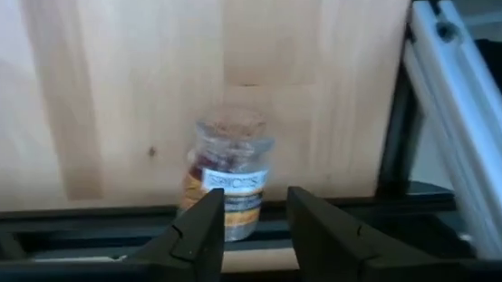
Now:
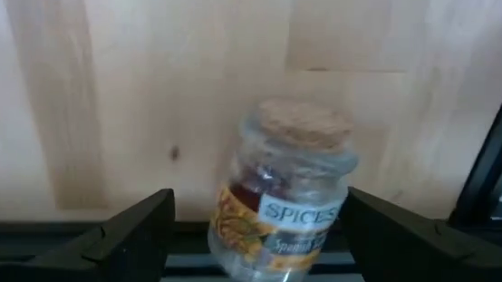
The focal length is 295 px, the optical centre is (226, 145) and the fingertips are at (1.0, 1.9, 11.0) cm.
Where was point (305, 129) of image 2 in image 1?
[231, 123]
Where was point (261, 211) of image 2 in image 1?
[206, 181]
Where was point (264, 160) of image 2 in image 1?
[208, 148]
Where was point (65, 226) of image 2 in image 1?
[73, 212]
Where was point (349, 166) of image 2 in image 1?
[266, 145]
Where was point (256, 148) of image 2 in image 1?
[203, 140]
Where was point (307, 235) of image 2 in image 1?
[245, 196]
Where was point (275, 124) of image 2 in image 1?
[212, 122]
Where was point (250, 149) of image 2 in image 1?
[200, 142]
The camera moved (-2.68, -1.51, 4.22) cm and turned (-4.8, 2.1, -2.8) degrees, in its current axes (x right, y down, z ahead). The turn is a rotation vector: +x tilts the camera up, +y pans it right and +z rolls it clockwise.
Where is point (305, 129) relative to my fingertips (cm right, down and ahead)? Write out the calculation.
Match in image 1: (231, 123)
Lens distortion: small
Without the rotation = (231, 123) rotated by (4.8, -2.1, 2.8) degrees = (222, 98)
Parallax in x = 222 - 305 = -83 px
Pixels from centre = 222 - 226 = -4 px
Depth = (focal length × move right - pixels from centre × move ahead) / parallax = (295 × (-2.68) - (-4) × 4.22) / (-83) = (-790.6 - (-16.88)) / (-83) = -773.72 / (-83) = 9.3 cm
Right of the camera = (x - centre x) × depth / focal length = (305 - 226) × 9.3 / 295 = 2.5 cm
Down from the camera = (y - centre y) × depth / focal length = (129 - 145) × 9.3 / 295 = -0.5 cm
Offset = (right, down, depth) - fingertips = (2.5, -0.5, 9.3) - (1.0, 1.9, 11.0) = (1.5, -2.4, -1.7) cm
Is that point where the fingertips would close? no
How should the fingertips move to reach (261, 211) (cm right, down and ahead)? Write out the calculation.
Match in image 1: (206, 181)
Lens distortion: small
Without the rotation = (206, 181) rotated by (4.8, -2.1, 2.8) degrees = (194, 155)
Parallax in x = 194 - 261 = -67 px
Pixels from centre = 194 - 226 = -32 px
Depth = (focal length × move right - pixels from centre × move ahead) / parallax = (295 × (-2.68) - (-32) × 4.22) / (-67) = (-790.6 - (-135.04)) / (-67) = -655.56 / (-67) = 9.8 cm
Right of the camera = (x - centre x) × depth / focal length = (261 - 226) × 9.8 / 295 = 1.2 cm
Down from the camera = (y - centre y) × depth / focal length = (211 - 145) × 9.8 / 295 = 2.2 cm
Offset = (right, down, depth) - fingertips = (1.2, 2.2, 9.8) - (1.0, 1.9, 11.0) = (0.2, 0.3, -1.2) cm
Is that point where the fingertips would close? yes
